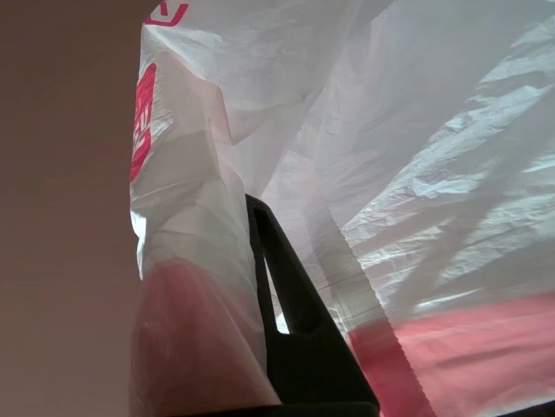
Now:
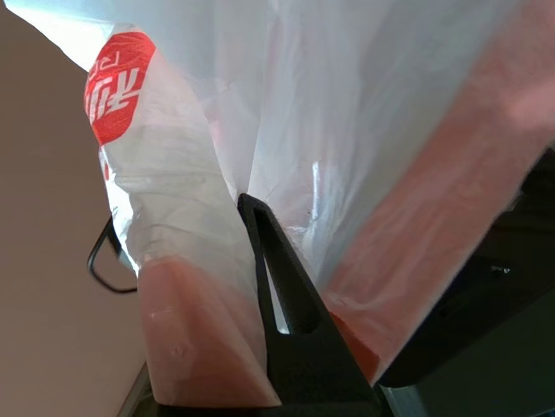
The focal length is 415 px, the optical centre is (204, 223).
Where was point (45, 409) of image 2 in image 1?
out of view
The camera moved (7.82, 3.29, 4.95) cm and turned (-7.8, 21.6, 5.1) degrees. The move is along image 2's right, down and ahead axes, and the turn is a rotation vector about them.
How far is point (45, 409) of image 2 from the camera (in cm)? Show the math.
Match in image 1: out of view, so can't triangulate
Estimated depth ~ 71.7 cm
